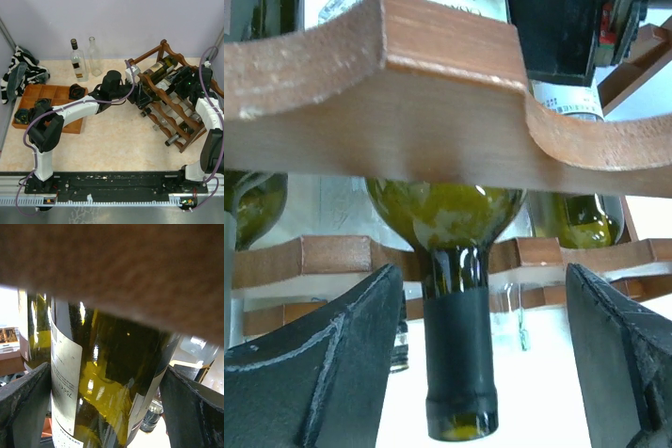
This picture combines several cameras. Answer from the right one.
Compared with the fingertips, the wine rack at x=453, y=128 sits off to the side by 0.6 cm left.
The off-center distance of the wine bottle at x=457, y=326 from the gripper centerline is 0.9 cm left.
